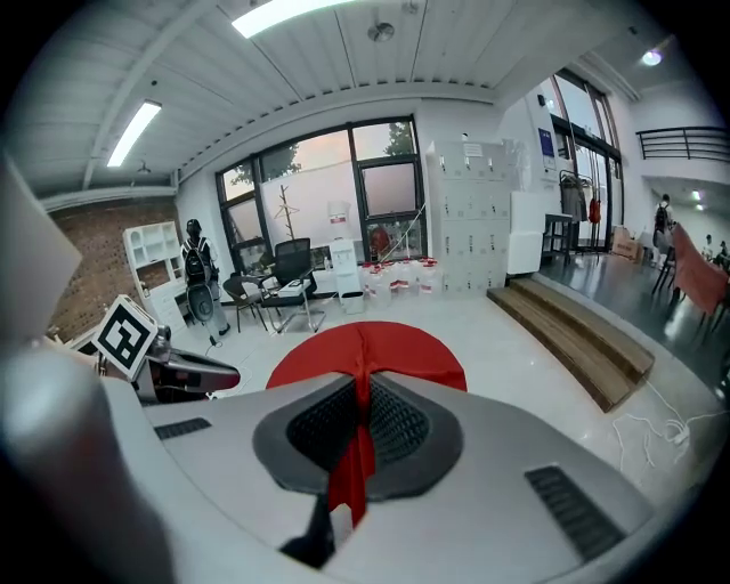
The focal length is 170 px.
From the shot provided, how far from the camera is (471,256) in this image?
178.1cm

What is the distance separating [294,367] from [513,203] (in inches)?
96.05

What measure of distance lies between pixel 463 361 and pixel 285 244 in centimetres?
209.7

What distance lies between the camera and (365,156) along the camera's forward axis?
213.9 cm

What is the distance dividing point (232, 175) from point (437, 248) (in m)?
3.665

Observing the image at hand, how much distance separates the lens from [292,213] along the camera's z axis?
250.0 cm

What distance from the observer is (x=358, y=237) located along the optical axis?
8.340 ft

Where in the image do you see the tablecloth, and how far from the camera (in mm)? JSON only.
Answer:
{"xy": [366, 348], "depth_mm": 481}

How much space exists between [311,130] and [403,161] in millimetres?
1453

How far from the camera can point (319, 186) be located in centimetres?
232.6

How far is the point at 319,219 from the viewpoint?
2.497 meters

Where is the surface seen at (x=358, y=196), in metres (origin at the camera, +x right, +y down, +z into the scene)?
(-0.133, -1.309, 2.316)

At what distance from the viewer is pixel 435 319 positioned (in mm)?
1674

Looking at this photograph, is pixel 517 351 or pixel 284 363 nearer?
pixel 284 363

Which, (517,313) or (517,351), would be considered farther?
(517,313)

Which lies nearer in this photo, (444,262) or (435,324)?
(435,324)

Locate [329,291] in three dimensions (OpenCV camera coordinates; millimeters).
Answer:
(-582, 58, 2540)

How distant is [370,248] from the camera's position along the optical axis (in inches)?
101.45
